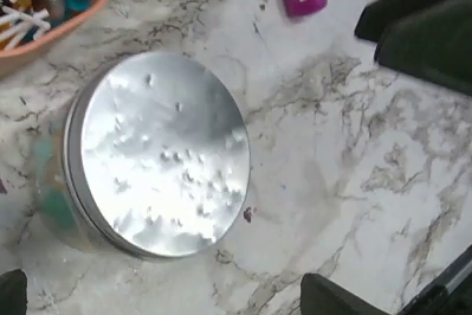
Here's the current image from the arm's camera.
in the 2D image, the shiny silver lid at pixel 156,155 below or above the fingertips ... above
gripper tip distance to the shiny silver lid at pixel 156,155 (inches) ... 2.2
